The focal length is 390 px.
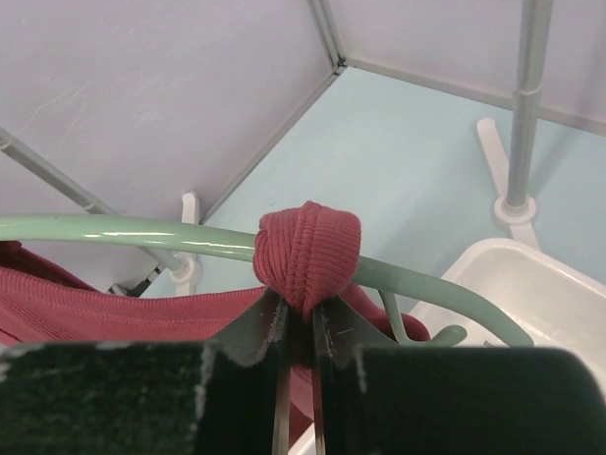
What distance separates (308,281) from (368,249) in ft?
1.76

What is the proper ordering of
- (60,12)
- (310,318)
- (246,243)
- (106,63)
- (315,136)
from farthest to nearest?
(315,136) → (106,63) → (60,12) → (246,243) → (310,318)

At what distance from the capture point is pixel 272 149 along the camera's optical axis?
0.84 meters

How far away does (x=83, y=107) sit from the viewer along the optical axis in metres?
0.61

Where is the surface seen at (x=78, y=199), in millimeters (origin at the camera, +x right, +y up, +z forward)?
(-304, 37, 515)

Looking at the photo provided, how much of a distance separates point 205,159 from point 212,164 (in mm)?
22

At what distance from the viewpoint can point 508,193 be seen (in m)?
0.53

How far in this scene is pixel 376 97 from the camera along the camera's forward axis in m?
0.81

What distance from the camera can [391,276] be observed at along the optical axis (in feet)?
0.47

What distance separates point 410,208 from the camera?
64.7 centimetres

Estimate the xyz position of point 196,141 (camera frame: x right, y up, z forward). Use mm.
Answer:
(-216, 176, 784)

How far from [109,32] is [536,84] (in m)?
0.59

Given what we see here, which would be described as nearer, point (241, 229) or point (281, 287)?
point (281, 287)

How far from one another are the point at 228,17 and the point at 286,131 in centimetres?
26.4

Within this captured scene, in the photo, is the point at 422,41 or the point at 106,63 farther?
the point at 422,41

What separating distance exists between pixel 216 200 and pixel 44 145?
1.178ft

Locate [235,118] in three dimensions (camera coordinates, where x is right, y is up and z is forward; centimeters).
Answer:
(-14.5, 23.3, 82.5)

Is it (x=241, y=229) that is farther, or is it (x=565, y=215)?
(x=241, y=229)

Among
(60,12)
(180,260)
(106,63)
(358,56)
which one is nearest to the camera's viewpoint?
(60,12)

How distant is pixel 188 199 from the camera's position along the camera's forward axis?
0.81 metres

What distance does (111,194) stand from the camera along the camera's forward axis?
2.330 ft

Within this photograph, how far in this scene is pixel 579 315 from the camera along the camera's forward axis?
1.256 feet

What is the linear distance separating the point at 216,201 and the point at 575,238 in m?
0.68
